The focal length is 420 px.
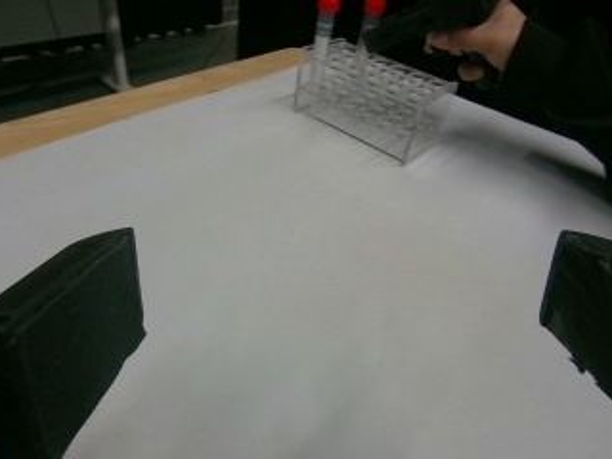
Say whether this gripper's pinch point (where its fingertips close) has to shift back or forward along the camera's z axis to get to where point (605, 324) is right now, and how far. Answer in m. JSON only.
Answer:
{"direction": "back", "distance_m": 0.042}

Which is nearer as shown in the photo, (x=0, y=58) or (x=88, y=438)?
(x=88, y=438)

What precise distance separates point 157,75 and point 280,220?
6.267 feet

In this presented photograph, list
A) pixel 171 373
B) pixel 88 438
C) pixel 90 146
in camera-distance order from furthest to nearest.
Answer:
pixel 90 146, pixel 171 373, pixel 88 438

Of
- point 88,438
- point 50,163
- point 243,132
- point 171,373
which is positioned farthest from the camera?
point 243,132

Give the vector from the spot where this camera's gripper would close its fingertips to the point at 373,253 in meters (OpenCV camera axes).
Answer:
(0.045, 0.011, 0.216)

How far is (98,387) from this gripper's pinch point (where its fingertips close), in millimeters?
64

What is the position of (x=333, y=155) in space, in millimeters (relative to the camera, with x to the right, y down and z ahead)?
(29, -77, 434)

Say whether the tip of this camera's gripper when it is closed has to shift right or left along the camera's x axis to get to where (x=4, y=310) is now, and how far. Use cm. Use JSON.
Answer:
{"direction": "left", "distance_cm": 5.2}

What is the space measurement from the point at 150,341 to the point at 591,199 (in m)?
0.448

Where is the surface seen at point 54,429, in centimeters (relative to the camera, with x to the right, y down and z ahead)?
(-3.9, 3.1, 6.3)

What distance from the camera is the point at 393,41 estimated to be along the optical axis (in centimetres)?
43.3

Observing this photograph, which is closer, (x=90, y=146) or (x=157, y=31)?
(x=90, y=146)

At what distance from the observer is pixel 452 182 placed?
424mm

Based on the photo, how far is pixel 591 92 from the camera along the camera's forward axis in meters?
0.388

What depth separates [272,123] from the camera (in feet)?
1.538

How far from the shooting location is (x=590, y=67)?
38.3 cm

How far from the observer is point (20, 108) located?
5.160 ft

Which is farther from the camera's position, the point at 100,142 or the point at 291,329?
the point at 100,142

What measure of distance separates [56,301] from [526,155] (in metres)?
0.532

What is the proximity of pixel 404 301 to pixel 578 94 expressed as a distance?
27.8cm

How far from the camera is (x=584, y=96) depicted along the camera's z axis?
1.287ft

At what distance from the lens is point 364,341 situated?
265 millimetres

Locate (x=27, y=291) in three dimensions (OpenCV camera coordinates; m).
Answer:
(-0.043, 0.010, 0.063)

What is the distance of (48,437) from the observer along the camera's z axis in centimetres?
6.2

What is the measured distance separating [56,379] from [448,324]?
0.264 metres

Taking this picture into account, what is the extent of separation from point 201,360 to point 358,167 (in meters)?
0.257
